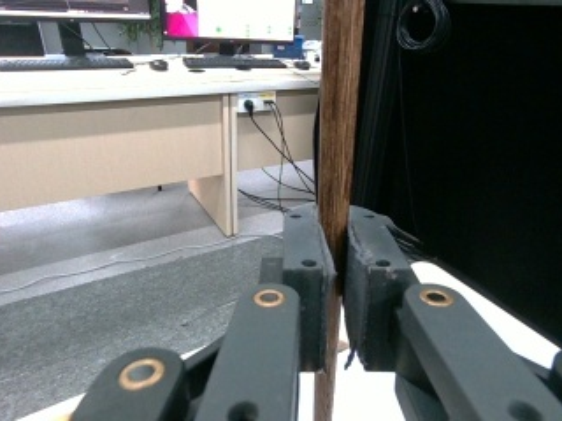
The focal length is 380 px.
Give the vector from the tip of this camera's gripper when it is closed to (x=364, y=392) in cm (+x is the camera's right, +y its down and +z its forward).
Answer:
(6.9, 17.4, 26.1)

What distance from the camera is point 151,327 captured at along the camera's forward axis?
4.323 feet

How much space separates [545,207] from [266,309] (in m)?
1.223

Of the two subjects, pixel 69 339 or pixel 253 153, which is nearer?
pixel 69 339

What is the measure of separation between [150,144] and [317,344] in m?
1.494

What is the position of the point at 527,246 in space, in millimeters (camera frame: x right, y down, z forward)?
(743, 109, 1106)

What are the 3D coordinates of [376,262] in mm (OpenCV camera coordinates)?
(20, 11, 79)

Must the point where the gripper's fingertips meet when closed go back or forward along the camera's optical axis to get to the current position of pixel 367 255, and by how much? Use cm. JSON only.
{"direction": "back", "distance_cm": 3.1}

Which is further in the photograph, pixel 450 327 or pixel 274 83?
pixel 274 83

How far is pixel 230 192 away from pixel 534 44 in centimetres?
123.6

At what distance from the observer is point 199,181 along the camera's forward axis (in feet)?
6.732

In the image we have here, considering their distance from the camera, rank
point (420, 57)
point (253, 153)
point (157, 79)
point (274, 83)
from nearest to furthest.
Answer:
point (420, 57) → point (157, 79) → point (274, 83) → point (253, 153)

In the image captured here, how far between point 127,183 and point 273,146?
631mm

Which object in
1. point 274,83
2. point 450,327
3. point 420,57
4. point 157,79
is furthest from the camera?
point 274,83

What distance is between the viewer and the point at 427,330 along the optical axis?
2.39 inches

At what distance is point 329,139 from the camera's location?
0.086 meters

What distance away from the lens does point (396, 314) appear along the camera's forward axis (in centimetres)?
7.6

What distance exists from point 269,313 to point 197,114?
1518 mm

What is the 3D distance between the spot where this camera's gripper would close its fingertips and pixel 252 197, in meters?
2.089

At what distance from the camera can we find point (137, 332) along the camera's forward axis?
1295 mm

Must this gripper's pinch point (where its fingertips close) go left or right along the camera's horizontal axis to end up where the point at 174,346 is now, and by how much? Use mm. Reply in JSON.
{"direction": "left", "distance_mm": 358}

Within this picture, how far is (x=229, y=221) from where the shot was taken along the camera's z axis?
1817mm

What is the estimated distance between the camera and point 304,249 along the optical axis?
8.5cm

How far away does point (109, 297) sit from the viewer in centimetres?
144.8

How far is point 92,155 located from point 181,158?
1.071 ft

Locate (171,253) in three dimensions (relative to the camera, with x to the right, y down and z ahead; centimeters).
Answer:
(-48.4, 19.2, 171.2)

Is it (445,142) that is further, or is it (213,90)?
(213,90)
